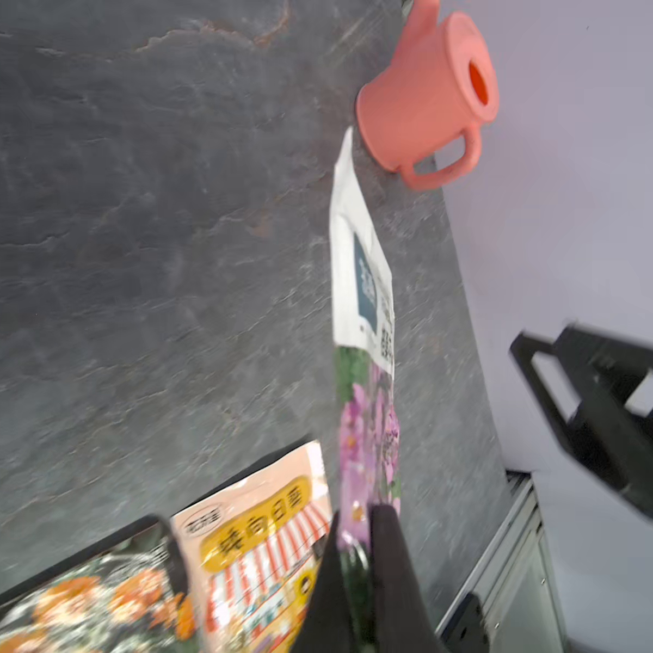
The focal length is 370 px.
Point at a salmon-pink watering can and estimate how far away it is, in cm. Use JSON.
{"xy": [430, 100], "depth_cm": 34.6}
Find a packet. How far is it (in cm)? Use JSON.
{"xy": [252, 531], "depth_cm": 25.4}
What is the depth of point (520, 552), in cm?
53.0
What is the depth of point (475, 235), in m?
0.550
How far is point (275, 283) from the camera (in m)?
0.299
